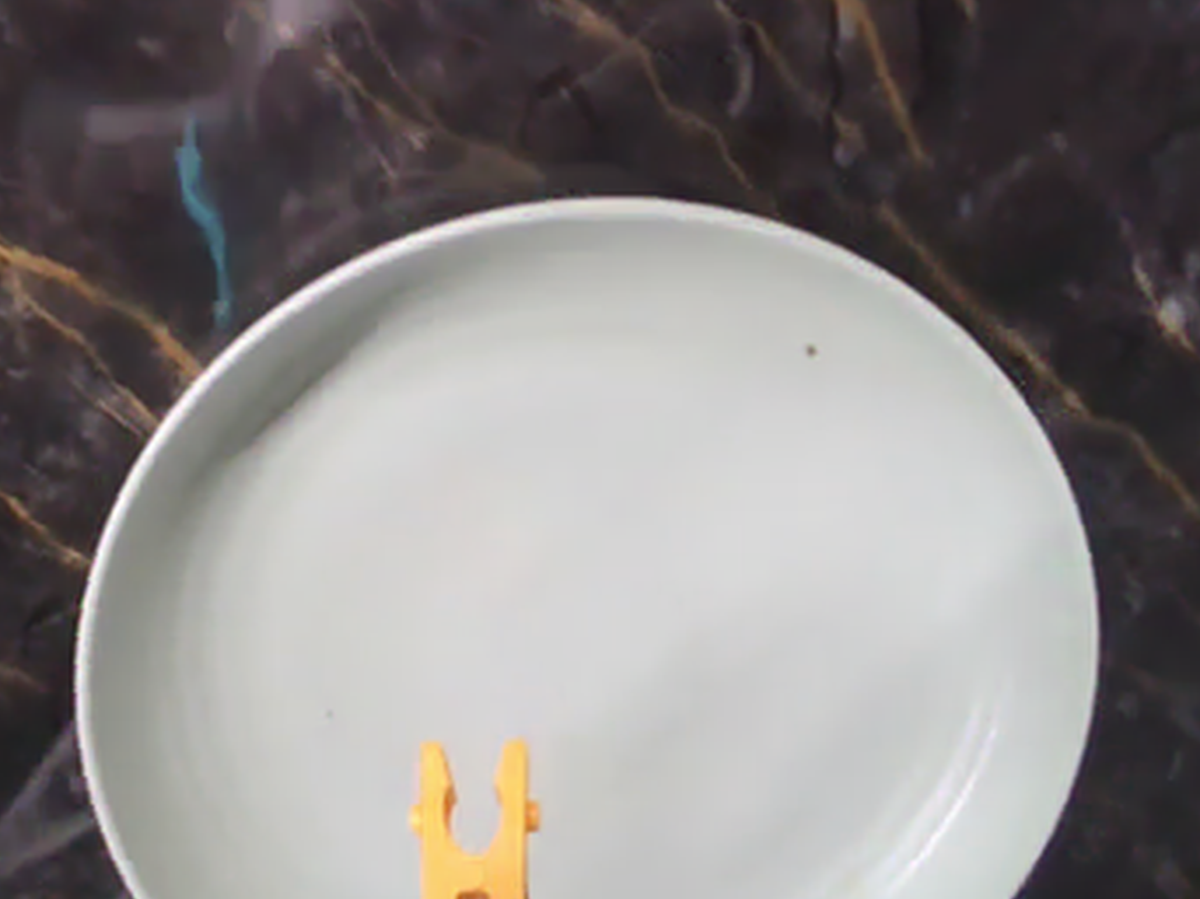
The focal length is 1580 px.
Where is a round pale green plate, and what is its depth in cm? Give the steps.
Location: (593, 466)
Endpoints: (96, 571), (1101, 635)
Apparent span = √((1101 - 96)² + (635 - 571)²) = 1007 px
Real span ≈ 19.1 cm
Distance = focal length · real span / apparent span = 1580 · 19.1 / 1007 = 30.0 cm
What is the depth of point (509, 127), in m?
0.296
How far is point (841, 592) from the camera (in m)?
0.328
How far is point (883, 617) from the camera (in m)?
0.330
